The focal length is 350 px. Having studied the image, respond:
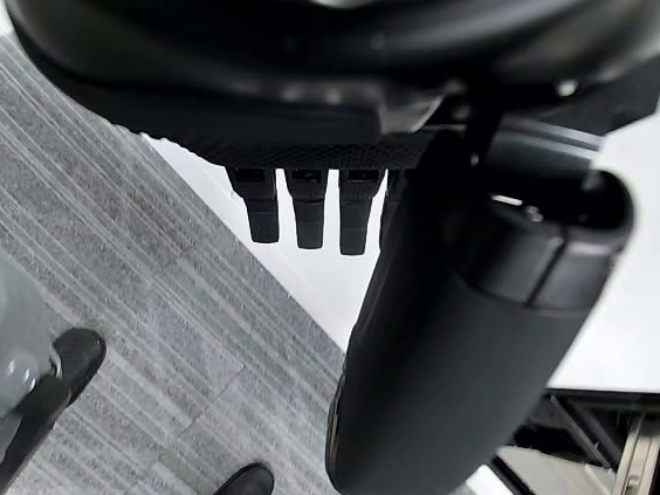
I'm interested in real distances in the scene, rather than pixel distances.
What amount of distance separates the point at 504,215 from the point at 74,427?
649mm

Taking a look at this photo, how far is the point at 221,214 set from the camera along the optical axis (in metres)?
0.646

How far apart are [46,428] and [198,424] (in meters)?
0.376

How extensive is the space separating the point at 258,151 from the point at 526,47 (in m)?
0.055

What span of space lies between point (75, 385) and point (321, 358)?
0.391m

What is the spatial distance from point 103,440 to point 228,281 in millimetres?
301

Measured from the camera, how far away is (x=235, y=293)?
2.082ft

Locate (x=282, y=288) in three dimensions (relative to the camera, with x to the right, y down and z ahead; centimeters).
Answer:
(-9.1, 7.9, 67.6)

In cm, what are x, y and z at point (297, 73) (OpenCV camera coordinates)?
(-0.4, -2.2, 4.7)

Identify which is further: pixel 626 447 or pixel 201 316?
pixel 201 316

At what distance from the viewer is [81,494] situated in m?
0.469

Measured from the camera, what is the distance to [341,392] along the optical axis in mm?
63

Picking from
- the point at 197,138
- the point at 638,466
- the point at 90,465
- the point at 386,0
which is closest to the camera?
the point at 386,0

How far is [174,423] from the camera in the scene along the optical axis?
0.541 m

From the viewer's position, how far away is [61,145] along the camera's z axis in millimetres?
573

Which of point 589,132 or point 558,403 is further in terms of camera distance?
point 558,403

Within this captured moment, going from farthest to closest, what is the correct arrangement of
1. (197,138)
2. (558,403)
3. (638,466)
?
(558,403) → (638,466) → (197,138)

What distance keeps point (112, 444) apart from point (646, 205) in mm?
668

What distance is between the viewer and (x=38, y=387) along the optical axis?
0.218 meters

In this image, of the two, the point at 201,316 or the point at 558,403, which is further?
the point at 201,316

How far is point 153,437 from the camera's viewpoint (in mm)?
524

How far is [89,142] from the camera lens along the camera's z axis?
59.3cm

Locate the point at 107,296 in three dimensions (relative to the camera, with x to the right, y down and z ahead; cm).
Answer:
(-34.9, 7.7, 54.8)
